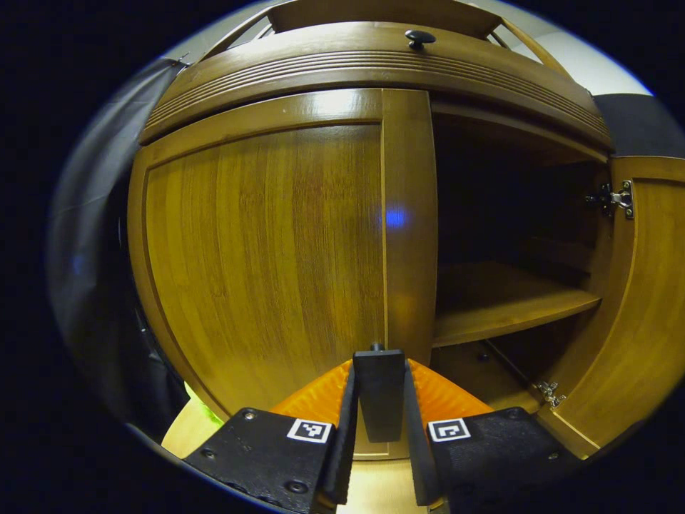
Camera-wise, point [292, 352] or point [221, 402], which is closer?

Point [292, 352].

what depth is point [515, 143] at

About 157 millimeters.

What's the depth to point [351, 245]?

About 140 millimeters.

